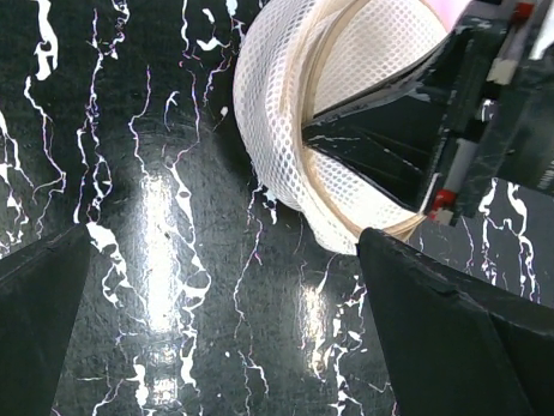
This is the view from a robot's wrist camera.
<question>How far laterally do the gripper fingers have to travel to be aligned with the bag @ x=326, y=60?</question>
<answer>Around 6 cm to the right.</answer>
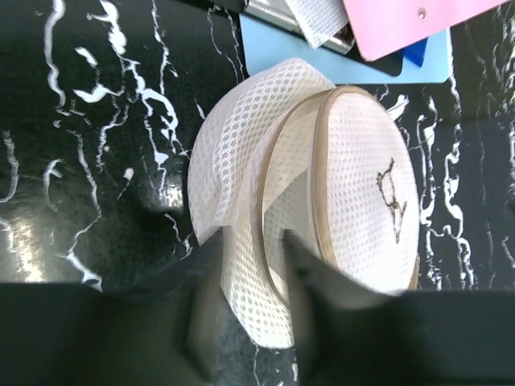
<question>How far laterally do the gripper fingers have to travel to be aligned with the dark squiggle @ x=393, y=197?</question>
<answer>Around 9 cm to the right.</answer>
